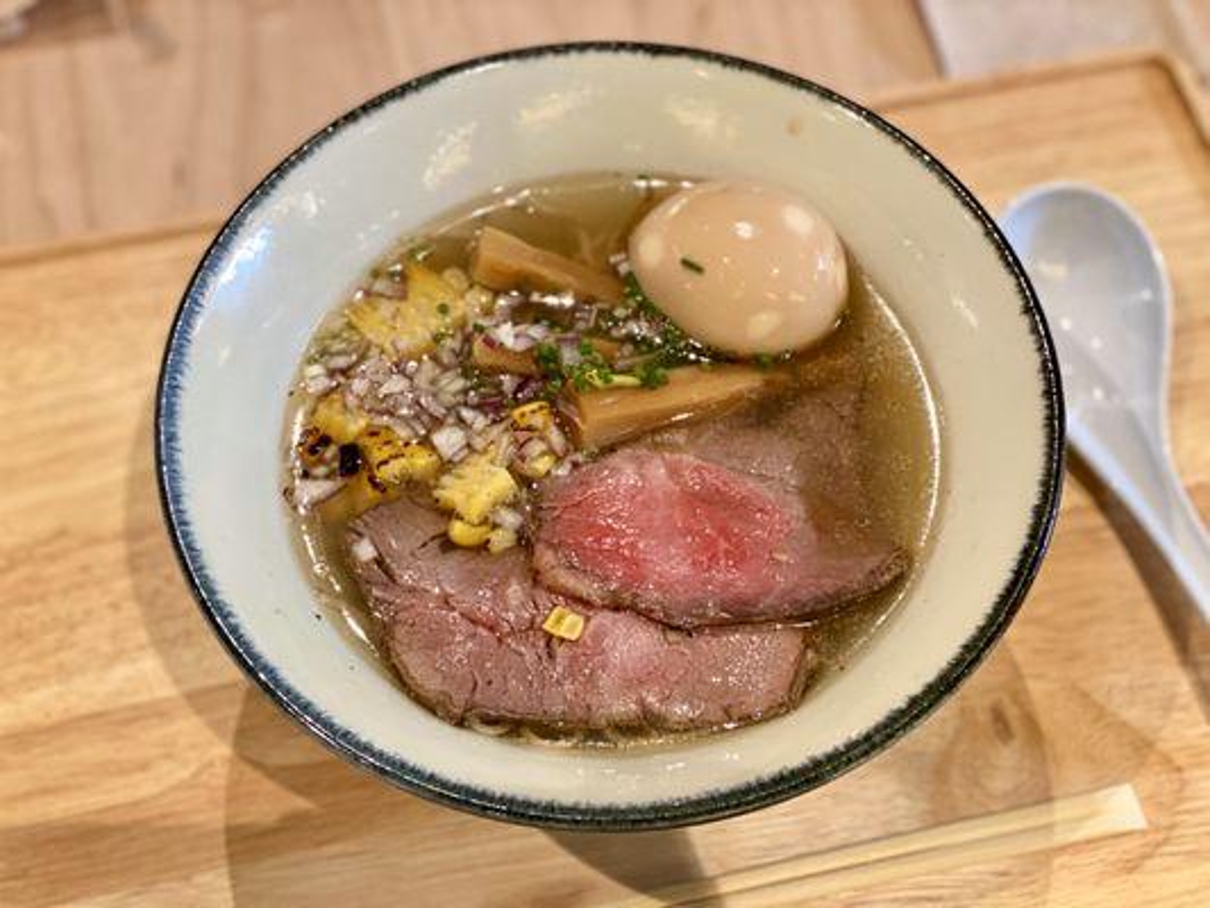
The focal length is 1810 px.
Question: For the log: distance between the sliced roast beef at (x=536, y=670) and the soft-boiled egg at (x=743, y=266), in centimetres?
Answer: 11.1 centimetres.

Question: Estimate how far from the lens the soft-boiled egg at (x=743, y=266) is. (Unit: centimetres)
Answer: 42.8 centimetres.

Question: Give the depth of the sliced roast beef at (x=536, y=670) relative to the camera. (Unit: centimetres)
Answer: 38.4 centimetres.

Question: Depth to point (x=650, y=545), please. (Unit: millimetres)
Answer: 402 millimetres.

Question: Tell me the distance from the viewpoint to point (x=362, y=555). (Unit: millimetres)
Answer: 402 millimetres.

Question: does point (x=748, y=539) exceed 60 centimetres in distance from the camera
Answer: No.

